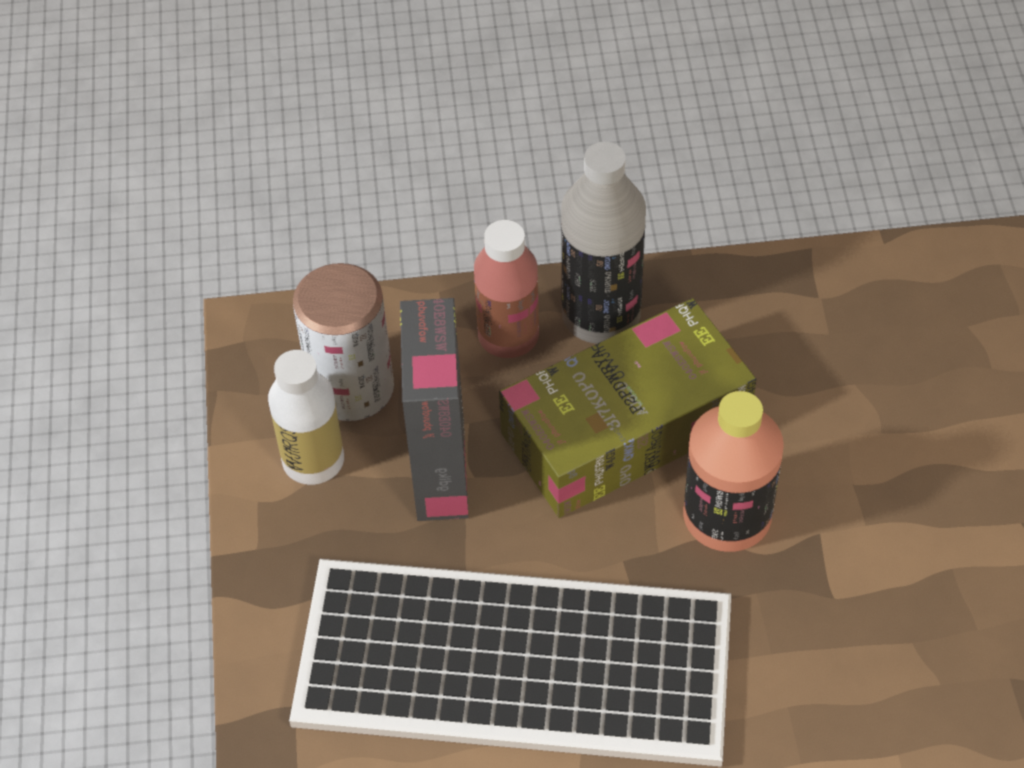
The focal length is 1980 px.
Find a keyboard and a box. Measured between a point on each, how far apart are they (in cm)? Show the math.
Keyboard: pixel (515, 662), depth ≈ 139.4 cm
Box: pixel (433, 408), depth ≈ 135.8 cm
Difference in the image plane ≈ 18.8 cm
Depth difference = 139.4 − 135.8 = 3.6 cm
Total distance = √(difference in the image plane² + depth difference²) = √(18.8² + 3.6²) = 19.1 cm
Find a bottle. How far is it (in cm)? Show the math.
Location: (602, 247)
Edges: (561, 243), (644, 243)
Span in pixels = 644 − 561 = 83 px
True span ≈ 6.2 cm
Depth = focal length × true span / span in pixels = 1980 × 6.2 / 83 = 147.9 cm
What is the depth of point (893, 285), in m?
1.597
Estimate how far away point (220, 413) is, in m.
1.541
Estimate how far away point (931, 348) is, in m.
1.561
